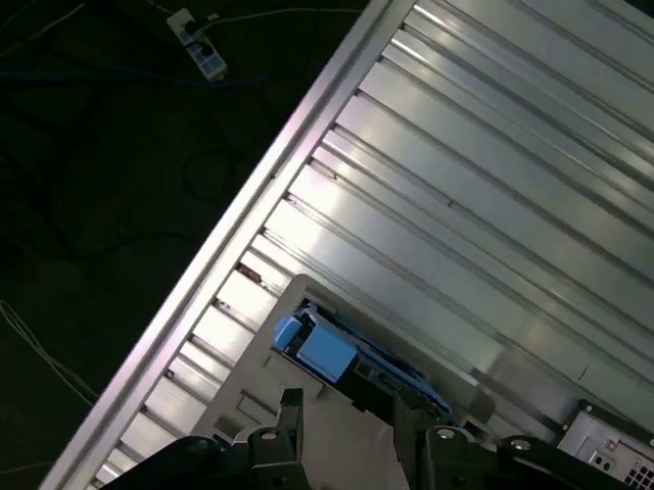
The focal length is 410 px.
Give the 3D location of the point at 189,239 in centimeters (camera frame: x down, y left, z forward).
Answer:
(-3.5, 40.6, 121.1)

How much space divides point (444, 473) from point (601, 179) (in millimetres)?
381

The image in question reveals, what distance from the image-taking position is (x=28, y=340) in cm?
120.8

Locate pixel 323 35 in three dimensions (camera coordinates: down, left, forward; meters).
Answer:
(-0.661, 0.006, 1.232)

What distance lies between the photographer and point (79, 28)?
1222mm

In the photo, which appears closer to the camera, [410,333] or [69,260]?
[410,333]

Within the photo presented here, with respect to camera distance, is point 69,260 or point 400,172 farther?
point 69,260

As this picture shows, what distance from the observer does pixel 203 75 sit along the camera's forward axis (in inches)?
48.19

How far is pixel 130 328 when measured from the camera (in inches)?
47.39

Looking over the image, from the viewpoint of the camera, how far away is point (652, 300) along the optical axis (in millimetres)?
368

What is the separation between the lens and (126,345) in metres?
1.202

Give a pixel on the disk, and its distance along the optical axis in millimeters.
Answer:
[342, 359], 215 millimeters

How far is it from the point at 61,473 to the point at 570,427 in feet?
1.513

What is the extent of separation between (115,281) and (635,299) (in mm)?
1243

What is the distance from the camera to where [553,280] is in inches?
14.61

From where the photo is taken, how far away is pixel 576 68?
37.9 cm

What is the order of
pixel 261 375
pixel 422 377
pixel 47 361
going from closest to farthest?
pixel 422 377, pixel 261 375, pixel 47 361

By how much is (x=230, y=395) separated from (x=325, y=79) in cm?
30.5
